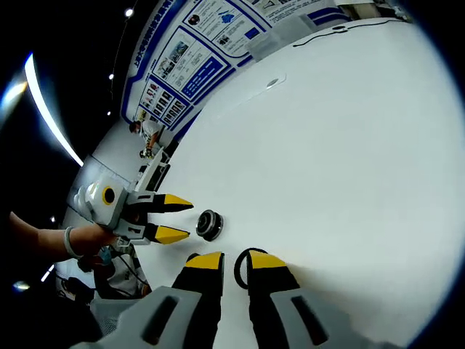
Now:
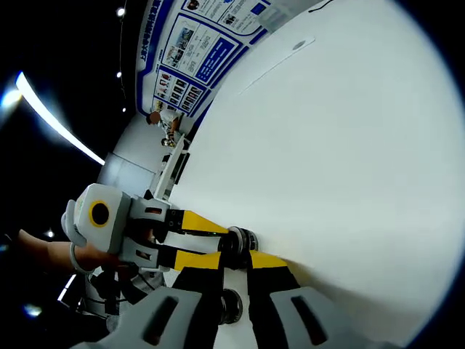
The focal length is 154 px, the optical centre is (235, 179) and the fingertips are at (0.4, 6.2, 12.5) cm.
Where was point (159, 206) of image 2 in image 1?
[148, 194]
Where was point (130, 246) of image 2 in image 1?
[124, 224]
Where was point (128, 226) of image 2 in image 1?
[123, 211]
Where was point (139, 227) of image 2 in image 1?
[132, 211]
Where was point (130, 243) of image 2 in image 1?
[124, 223]
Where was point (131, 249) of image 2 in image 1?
[125, 227]
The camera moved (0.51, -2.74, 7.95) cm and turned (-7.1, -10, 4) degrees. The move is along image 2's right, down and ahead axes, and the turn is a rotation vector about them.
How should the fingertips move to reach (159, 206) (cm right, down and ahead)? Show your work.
Match in image 1: (148, 194)
Lens distortion: too large to triangulate
Estimated depth ≈ 15.4 cm
Right of the camera ≈ -8.4 cm
Down from the camera ≈ 2.9 cm
Offset = (right, down, depth) - fingertips = (-8.4, 2.9, 15.4) - (0.4, 6.2, 12.5) = (-8.8, -3.3, 2.9) cm
Between the fingers? no
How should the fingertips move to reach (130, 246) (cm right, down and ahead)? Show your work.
Match in image 1: (124, 224)
Lens distortion: too large to triangulate
Estimated depth ≈ 13.2 cm
Right of the camera ≈ -11.8 cm
Down from the camera ≈ 7.6 cm
Offset = (right, down, depth) - fingertips = (-11.8, 7.6, 13.2) - (0.4, 6.2, 12.5) = (-12.2, 1.4, 0.7) cm
Between the fingers? no
